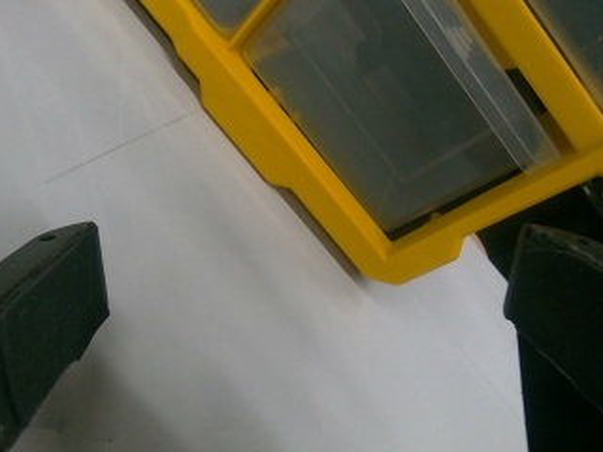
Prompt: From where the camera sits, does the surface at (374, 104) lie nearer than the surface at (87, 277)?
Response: No.

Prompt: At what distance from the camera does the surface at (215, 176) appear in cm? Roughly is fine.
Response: Somewhere near 17 centimeters.

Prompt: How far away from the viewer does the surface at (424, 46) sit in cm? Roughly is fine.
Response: Depth: 16 centimeters.

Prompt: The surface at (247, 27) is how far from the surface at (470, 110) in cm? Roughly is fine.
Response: That's roughly 10 centimeters.

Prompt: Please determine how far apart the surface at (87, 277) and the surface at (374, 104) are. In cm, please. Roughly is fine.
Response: They're about 14 centimeters apart.

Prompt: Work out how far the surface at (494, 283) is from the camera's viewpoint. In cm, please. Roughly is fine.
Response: Estimated at 36 centimeters.

